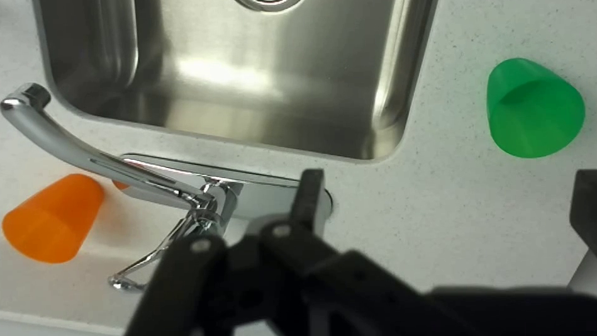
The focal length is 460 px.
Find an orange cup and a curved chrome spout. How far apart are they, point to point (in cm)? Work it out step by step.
Orange cup: pixel (48, 224), depth ≈ 51.6 cm
Curved chrome spout: pixel (23, 104), depth ≈ 32.8 cm
Difference in the image plane ≈ 16.5 cm
Depth difference = 51.6 - 32.8 = 18.8 cm
Distance = √(difference in the image plane² + depth difference²) = √(16.5² + 18.8²) = 25.0 cm
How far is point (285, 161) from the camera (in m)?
0.517
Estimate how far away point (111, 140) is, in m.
0.511
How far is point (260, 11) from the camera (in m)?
0.593
